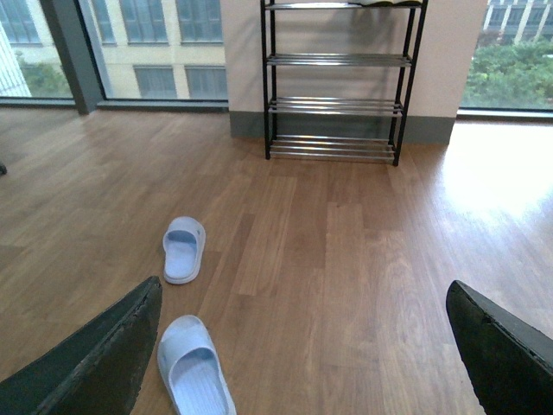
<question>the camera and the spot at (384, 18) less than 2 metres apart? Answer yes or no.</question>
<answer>yes</answer>
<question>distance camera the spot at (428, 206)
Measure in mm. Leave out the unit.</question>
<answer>1085</answer>
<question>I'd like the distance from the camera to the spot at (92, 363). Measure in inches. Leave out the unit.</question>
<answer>2.7</answer>
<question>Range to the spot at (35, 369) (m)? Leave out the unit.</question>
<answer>0.064</answer>
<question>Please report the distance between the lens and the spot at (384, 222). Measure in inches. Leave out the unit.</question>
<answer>39.7</answer>
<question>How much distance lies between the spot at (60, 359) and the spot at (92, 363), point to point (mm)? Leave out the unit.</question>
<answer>6</answer>
